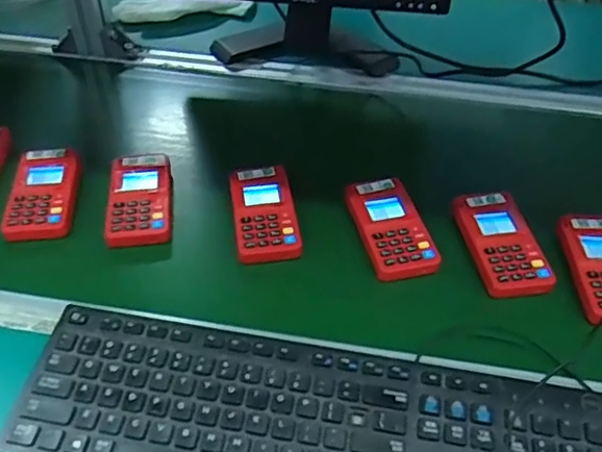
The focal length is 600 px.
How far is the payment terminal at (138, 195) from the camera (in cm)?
63.4
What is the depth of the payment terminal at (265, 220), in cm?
61.9
